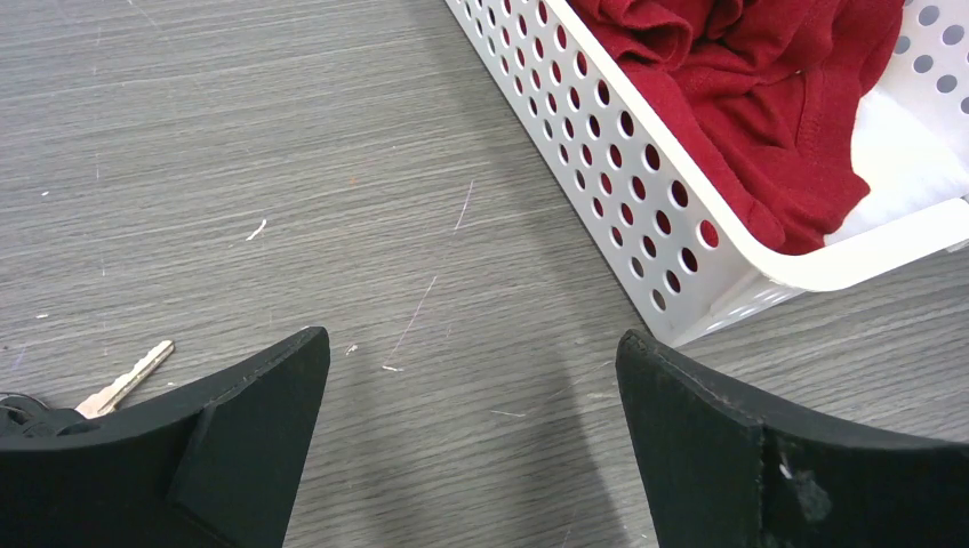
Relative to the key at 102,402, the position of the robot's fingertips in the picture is higher.
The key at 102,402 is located 5 in from the end effector's fingertips.
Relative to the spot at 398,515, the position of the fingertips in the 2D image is higher.
